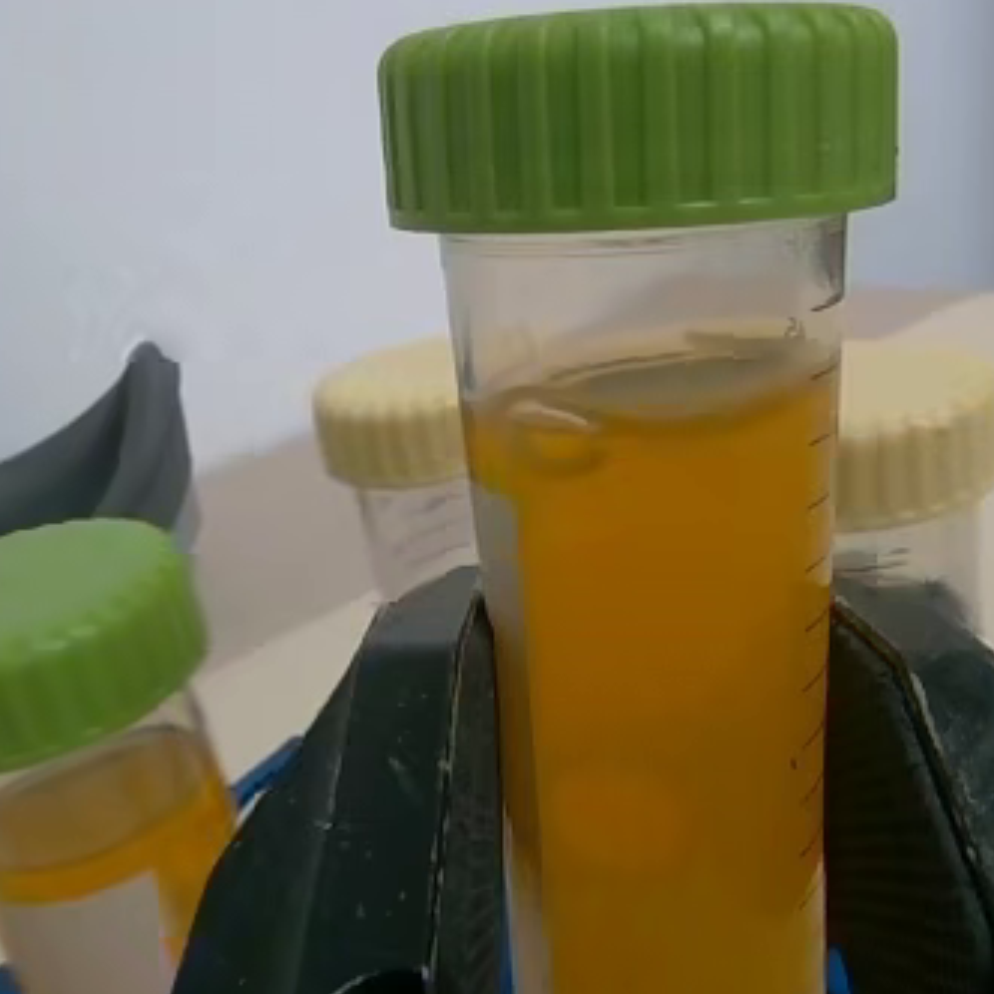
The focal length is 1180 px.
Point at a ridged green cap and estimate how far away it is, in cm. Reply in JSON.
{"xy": [618, 118], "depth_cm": 6.4}
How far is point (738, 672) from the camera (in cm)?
7.7
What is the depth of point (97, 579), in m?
0.125
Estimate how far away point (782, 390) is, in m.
0.075
